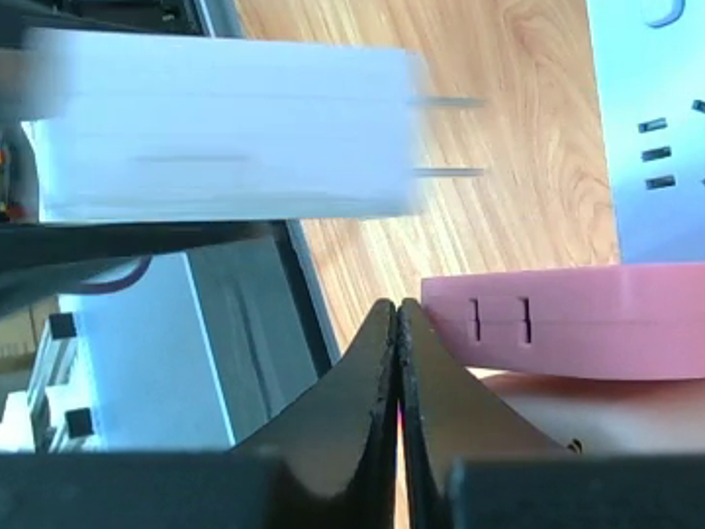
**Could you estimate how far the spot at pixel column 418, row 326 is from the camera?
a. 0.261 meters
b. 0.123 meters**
b. 0.123 meters

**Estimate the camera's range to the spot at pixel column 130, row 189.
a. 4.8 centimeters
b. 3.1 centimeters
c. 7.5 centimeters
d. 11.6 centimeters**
d. 11.6 centimeters

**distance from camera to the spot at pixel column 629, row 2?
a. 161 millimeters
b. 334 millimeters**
a. 161 millimeters

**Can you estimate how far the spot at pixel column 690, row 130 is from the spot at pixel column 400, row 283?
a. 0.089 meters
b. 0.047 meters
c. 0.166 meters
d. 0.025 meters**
c. 0.166 meters

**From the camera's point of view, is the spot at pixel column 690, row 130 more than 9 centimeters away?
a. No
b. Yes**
b. Yes

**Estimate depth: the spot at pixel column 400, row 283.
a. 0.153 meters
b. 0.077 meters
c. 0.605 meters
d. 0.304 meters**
d. 0.304 meters

